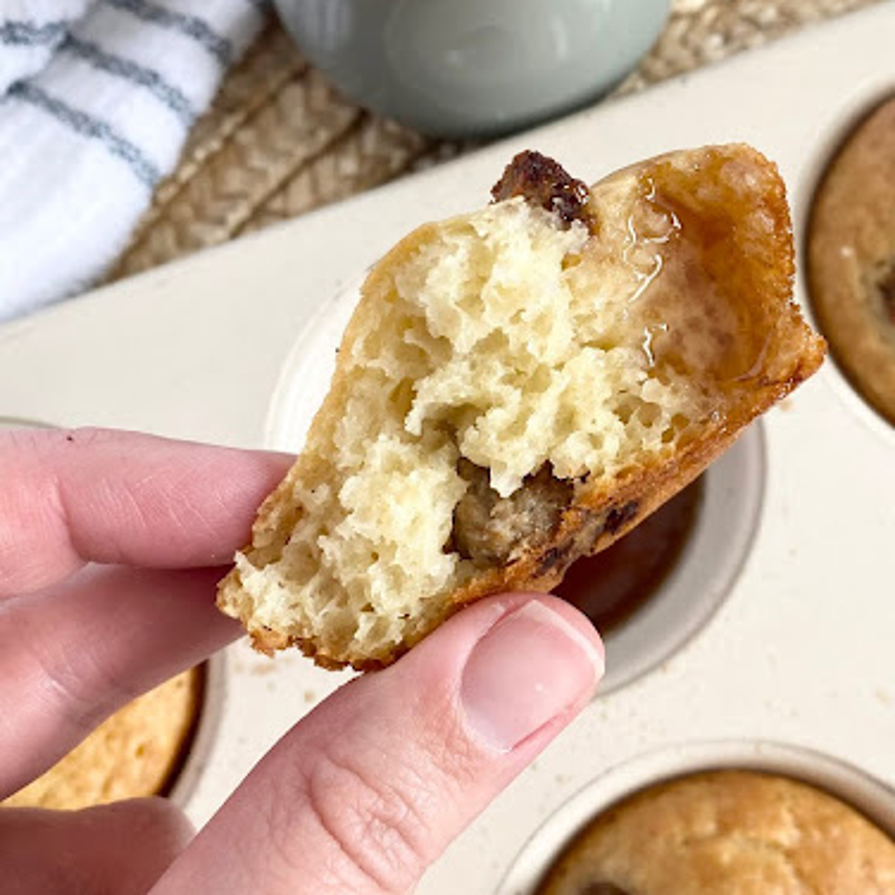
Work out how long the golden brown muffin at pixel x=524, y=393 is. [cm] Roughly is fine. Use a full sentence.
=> From one end to the other, the golden brown muffin at pixel x=524, y=393 is roughly 6 cm.
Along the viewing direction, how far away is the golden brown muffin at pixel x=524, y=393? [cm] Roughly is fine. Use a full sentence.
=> In this image, the depth of the golden brown muffin at pixel x=524, y=393 is roughly 22 cm.
